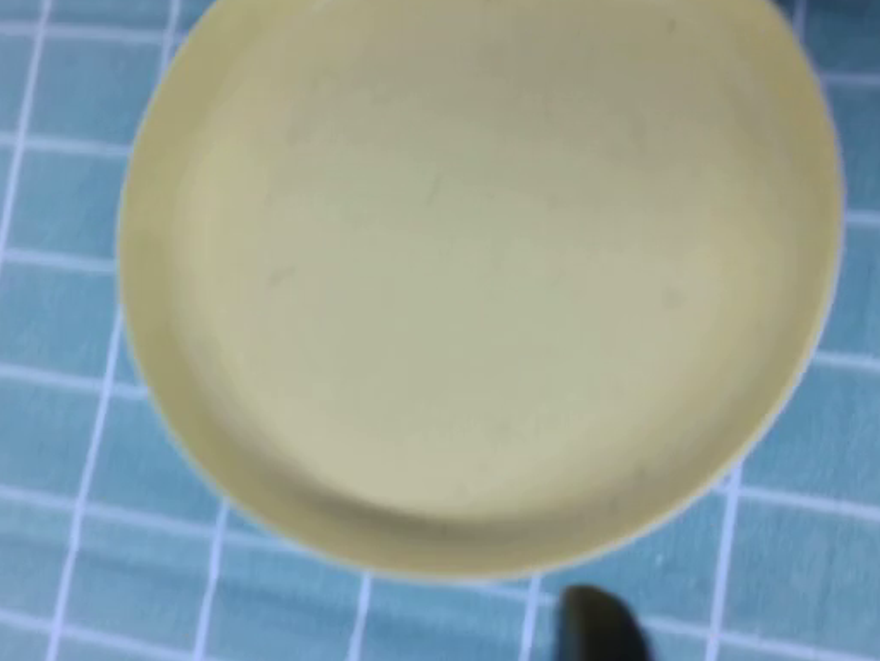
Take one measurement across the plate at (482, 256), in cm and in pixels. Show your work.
True size ≈ 21.5 cm
Edge pixels: (120, 263), (839, 263)
Apparent size = 839 − 120 = 719 px
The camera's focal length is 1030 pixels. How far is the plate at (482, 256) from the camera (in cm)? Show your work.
Distance from the camera = focal length × true size ÷ apparent size = 1030 × 21.5 ÷ 719 = 30.8 cm
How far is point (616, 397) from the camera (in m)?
0.315
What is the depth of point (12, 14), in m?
0.403
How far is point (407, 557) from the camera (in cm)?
31.4
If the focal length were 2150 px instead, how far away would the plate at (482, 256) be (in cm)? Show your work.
Distance from the camera = focal length × true size ÷ apparent size = 2150 × 21.5 ÷ 719 = 64.3 cm
